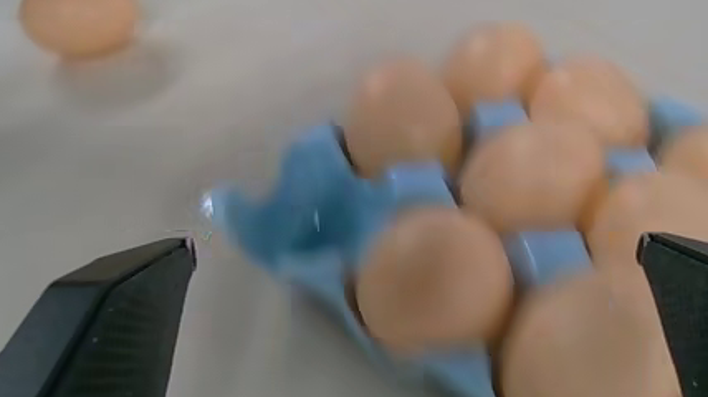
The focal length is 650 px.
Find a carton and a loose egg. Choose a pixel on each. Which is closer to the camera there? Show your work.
Carton: pixel (301, 210), depth: about 21.5 cm
Loose egg: pixel (80, 10), depth: about 28.9 cm
Depths: 21.5 < 28.9
Closer to the camera: carton
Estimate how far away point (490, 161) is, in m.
0.20
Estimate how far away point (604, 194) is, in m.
0.19
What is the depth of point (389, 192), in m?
0.20
